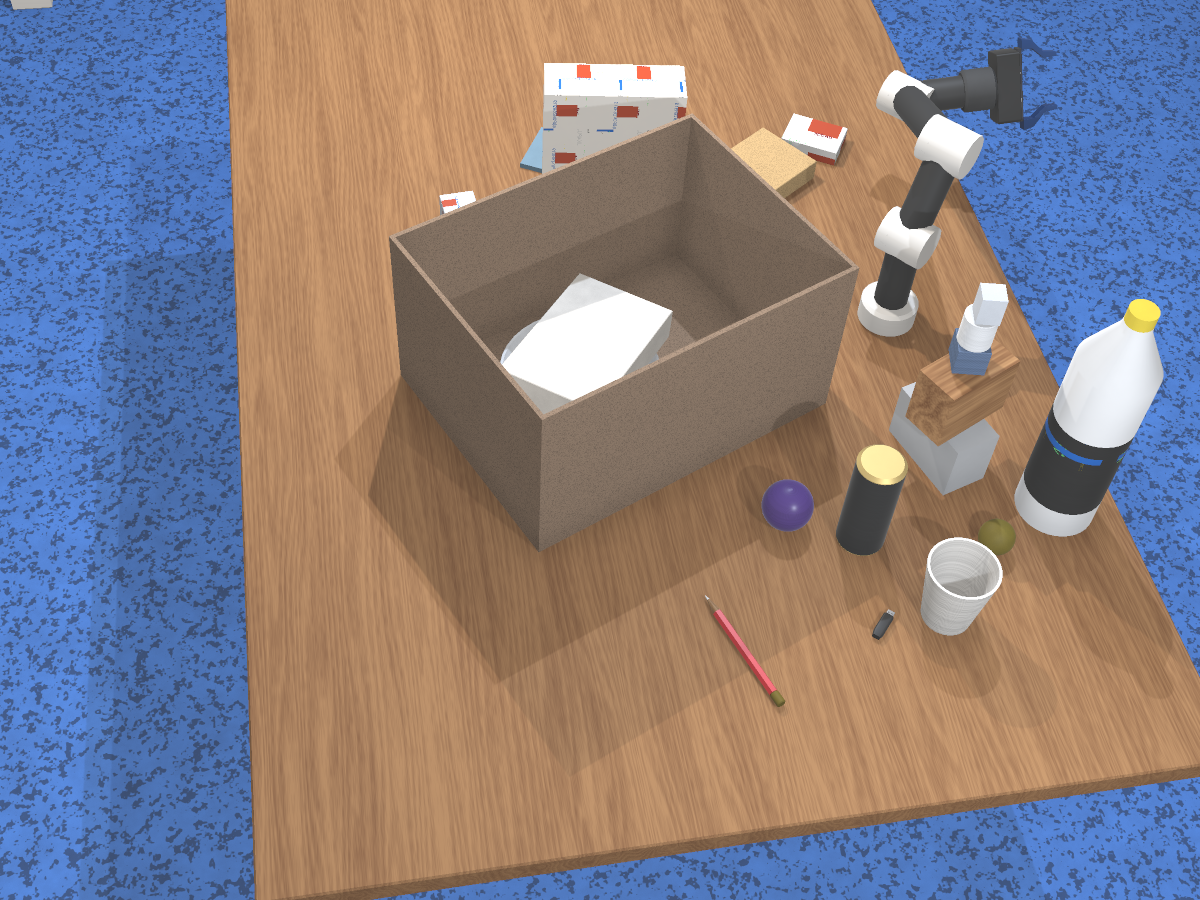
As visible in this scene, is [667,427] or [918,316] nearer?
[667,427]

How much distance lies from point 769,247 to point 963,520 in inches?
14.84

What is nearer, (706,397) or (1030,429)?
(706,397)

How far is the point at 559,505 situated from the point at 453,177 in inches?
23.96

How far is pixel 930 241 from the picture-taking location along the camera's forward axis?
5.663ft

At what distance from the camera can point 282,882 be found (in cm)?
136.2

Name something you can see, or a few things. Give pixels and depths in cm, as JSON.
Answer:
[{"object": "box", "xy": [587, 342], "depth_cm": 168.0}]

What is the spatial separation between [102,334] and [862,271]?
1534 mm

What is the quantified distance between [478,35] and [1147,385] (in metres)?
1.140

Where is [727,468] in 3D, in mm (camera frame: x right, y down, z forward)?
(144, 21, 1690)

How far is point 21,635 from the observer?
2.370 m

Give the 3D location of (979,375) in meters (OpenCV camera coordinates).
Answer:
(0.404, -0.079, 1.592)

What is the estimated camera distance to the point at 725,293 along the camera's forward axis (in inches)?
72.35

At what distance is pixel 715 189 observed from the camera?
1.756 meters

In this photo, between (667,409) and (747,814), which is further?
(667,409)

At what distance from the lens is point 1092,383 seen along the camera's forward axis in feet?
4.853

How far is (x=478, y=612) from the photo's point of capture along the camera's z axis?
1.554 meters

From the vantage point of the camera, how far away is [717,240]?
1801mm
